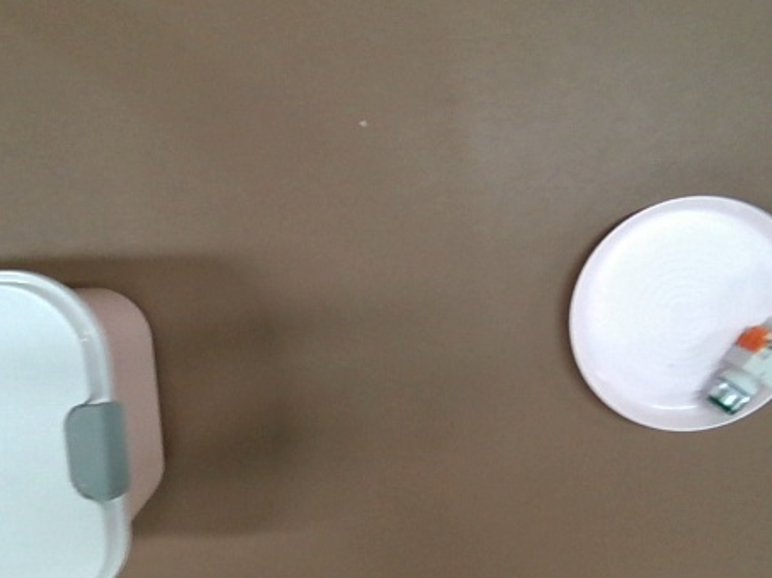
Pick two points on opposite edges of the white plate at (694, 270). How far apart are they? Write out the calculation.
True size ≈ 18.6 cm
Edges: (638, 421), (747, 203)
Size in pixels = sqrt((747 - 638)^2 + (421 - 203)^2) = 244 px
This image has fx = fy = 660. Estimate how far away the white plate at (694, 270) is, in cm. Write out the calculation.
Distance = focal length * true size / size in pixels = 660 * 18.6 / 244 = 50.3 cm
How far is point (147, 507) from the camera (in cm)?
60.9
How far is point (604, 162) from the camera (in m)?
0.512
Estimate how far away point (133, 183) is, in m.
0.552
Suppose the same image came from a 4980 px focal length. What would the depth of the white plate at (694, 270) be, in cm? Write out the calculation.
Distance = focal length * true size / size in pixels = 4980 * 18.6 / 244 = 379.6 cm
